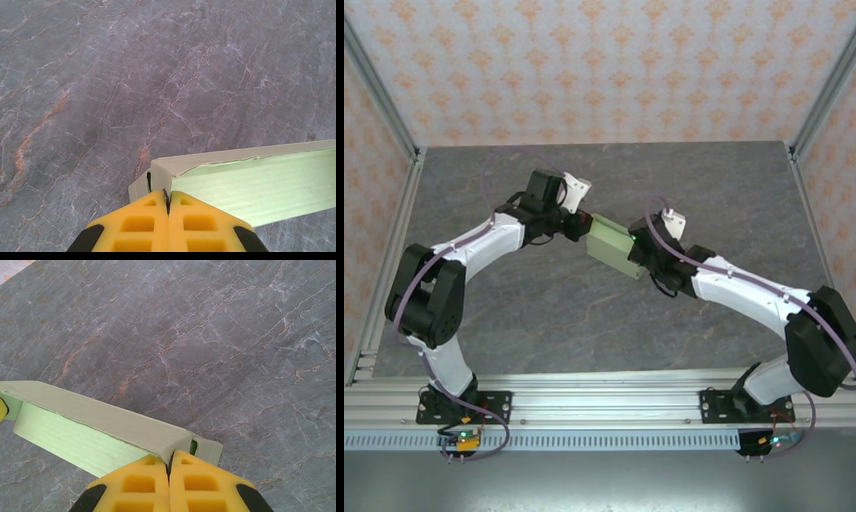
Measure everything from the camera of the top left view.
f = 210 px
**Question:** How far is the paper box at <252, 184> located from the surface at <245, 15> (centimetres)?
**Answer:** Approximately 31.8 cm.

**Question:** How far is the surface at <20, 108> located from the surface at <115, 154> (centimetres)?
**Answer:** Approximately 10.2 cm.

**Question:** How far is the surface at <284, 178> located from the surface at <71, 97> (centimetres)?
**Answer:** Approximately 20.4 cm.

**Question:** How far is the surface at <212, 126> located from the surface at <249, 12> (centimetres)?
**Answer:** Approximately 22.8 cm.

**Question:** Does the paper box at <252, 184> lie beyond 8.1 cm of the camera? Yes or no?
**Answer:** Yes.

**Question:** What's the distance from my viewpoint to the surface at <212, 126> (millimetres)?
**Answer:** About 250 mm.

